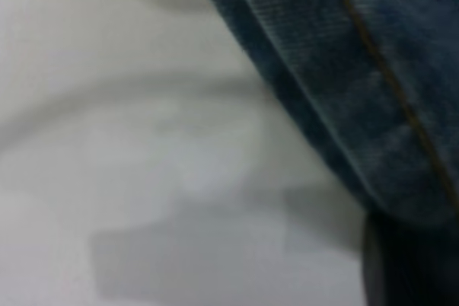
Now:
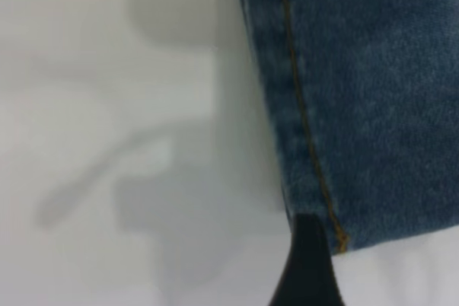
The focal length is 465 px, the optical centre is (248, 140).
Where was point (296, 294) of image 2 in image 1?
on the gripper
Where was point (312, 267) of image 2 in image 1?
on the gripper
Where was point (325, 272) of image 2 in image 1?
on the gripper
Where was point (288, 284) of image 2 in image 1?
on the gripper
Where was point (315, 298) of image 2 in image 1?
on the gripper
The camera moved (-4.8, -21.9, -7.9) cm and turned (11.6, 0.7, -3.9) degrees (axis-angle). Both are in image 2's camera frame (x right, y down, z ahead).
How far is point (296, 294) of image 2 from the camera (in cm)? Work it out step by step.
Match in image 1: it moves with the camera, so can't triangulate
Depth by eye ≈ 8.8 cm
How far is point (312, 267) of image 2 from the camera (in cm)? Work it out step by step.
Match in image 1: it moves with the camera, so can't triangulate
Depth by eye ≈ 9.7 cm
